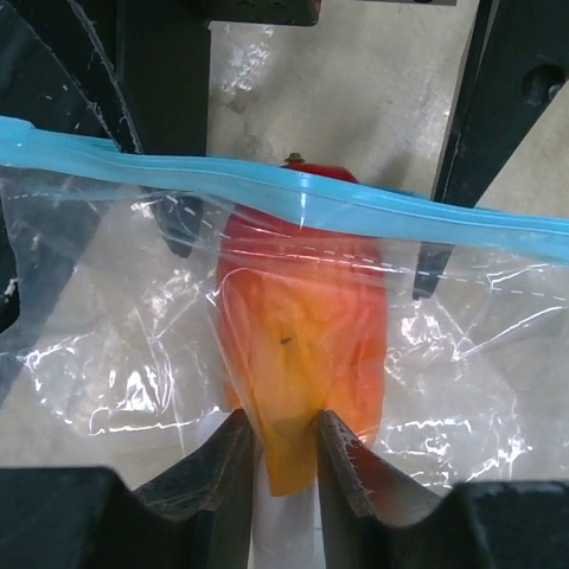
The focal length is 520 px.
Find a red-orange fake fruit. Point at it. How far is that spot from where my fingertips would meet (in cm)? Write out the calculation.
Where the fingertips would meet: pixel (286, 418), depth ≈ 14.6 cm
Red-orange fake fruit: pixel (301, 307), depth ≈ 14.0 cm
Ahead = object depth − fingertip depth = 14.0 − 14.6 = -0.6 cm
Right of the fingertips ≈ 0.4 cm
Down from the fingertips ≈ -3.1 cm
Straight-line distance = √(ahead² + right² + down²) = √((-0.6)² + 0.4² + (-3.1)²) = 3.2 cm
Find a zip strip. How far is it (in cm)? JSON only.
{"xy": [318, 202], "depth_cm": 13.7}
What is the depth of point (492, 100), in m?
0.106
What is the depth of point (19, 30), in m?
0.201
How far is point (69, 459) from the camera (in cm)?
19.2
